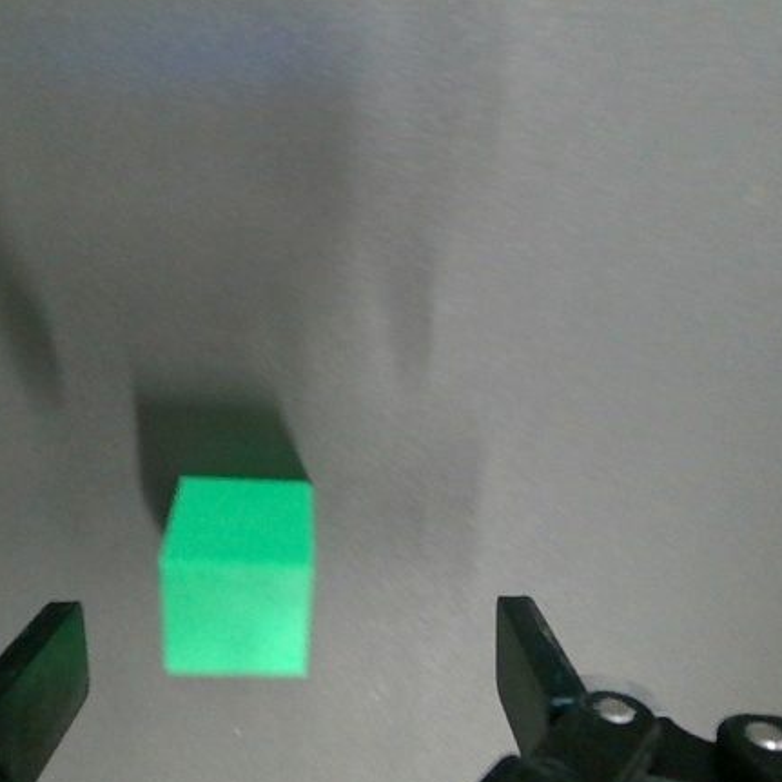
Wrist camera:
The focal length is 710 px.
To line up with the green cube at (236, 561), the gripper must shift left.
